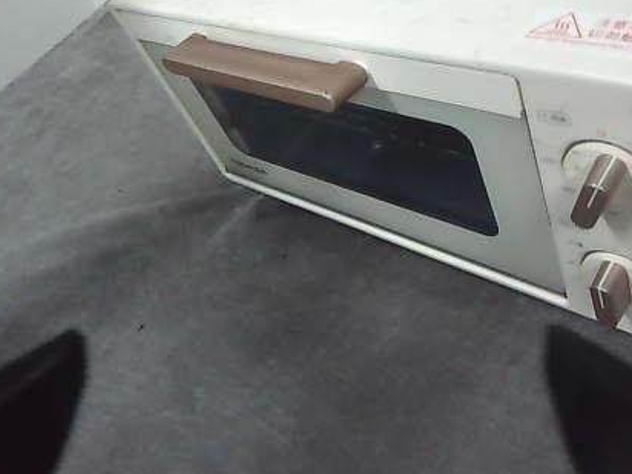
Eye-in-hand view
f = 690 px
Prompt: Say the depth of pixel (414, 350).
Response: 444 millimeters.

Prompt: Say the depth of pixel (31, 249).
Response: 665 millimeters.

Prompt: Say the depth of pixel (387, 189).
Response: 432 millimeters.

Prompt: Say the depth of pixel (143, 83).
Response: 792 millimeters.

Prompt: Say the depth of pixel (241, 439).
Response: 451 millimeters.

